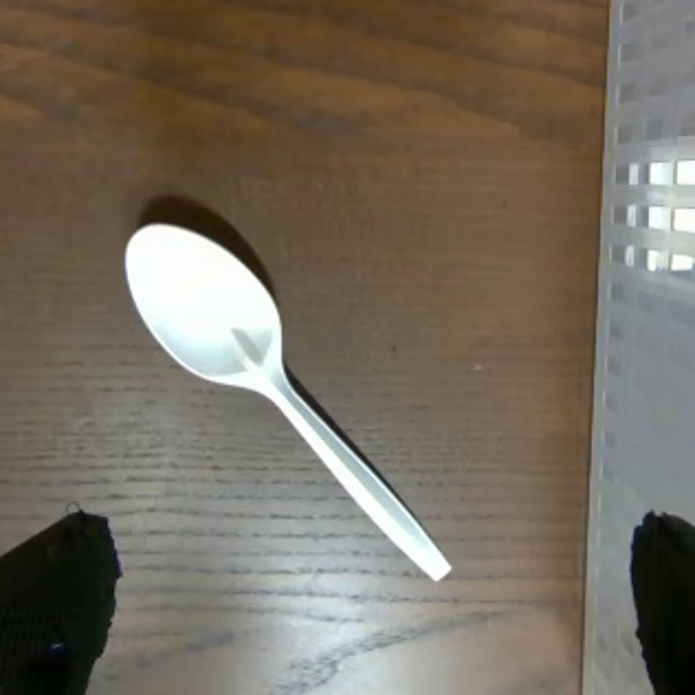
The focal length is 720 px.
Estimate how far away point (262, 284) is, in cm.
24.3
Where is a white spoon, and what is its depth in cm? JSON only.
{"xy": [207, 306], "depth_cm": 23.3}
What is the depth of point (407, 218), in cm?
24.9
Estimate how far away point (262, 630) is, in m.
0.263
